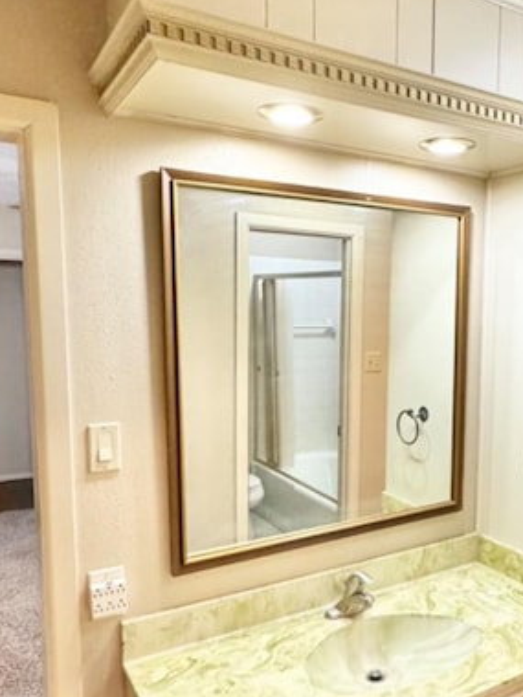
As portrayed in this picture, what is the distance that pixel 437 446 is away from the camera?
2.01 metres

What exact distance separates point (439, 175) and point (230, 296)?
2.62 ft

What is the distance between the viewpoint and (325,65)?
132cm

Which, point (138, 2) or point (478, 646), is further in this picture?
point (478, 646)

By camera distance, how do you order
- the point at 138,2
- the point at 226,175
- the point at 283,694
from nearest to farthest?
the point at 138,2, the point at 283,694, the point at 226,175

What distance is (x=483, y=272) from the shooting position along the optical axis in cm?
203

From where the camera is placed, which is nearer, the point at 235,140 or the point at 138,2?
the point at 138,2

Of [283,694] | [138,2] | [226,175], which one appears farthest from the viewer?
[226,175]

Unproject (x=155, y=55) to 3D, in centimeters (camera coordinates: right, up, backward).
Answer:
(-17, 53, -123)

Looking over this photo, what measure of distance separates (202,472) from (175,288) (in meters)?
0.48

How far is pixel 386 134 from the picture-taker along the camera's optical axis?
1639 mm

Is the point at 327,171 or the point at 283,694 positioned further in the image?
the point at 327,171

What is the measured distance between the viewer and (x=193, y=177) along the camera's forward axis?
165cm

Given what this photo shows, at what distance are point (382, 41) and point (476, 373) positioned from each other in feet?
3.61

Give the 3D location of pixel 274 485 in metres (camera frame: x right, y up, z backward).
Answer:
(0.06, -0.40, -1.81)

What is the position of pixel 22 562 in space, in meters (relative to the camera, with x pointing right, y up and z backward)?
(-1.49, -1.42, -4.44)

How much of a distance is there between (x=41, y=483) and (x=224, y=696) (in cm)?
65

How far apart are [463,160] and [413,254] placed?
0.32 m

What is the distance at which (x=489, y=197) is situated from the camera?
2023mm

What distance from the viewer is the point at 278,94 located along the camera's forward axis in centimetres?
139

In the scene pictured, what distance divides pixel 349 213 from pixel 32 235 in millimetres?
841

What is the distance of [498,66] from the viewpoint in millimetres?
1503

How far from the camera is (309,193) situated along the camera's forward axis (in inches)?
70.5
